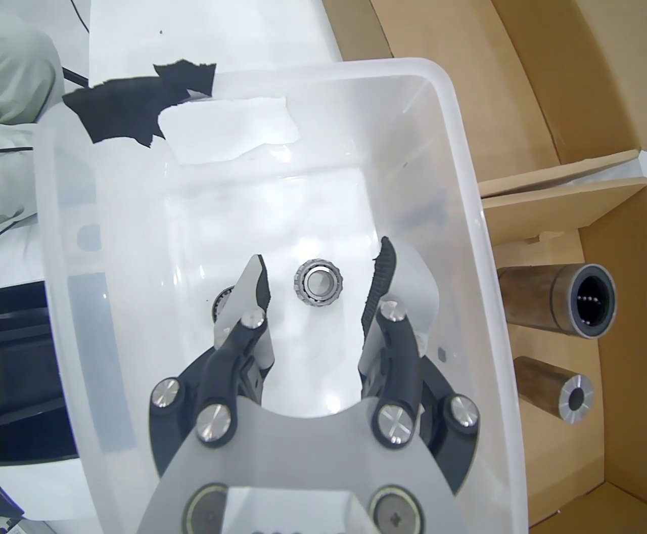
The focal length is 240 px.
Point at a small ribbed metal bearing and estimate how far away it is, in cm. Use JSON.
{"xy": [317, 278], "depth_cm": 19.1}
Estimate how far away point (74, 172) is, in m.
0.110
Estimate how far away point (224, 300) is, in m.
0.175
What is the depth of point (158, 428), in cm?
6.4
